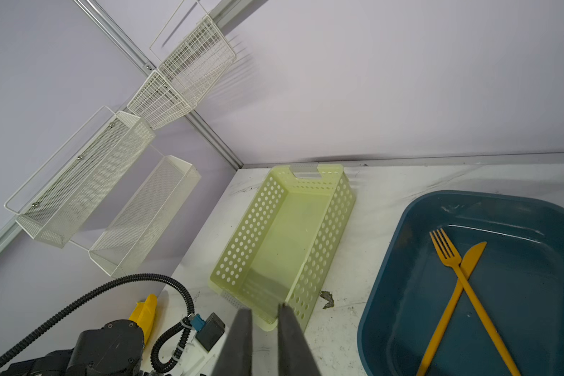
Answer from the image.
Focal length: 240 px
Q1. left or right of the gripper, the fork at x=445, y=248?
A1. right

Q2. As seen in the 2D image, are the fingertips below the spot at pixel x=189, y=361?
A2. no

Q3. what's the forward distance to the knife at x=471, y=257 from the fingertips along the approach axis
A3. around 17.3 centimetres

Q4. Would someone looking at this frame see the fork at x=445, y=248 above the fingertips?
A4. yes

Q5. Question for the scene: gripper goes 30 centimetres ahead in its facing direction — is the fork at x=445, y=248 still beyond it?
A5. no

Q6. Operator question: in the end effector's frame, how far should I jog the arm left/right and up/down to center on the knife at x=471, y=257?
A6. right: 27.6 centimetres; down: 13.6 centimetres

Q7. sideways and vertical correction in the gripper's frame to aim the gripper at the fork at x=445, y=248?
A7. right: 25.9 centimetres; down: 14.1 centimetres

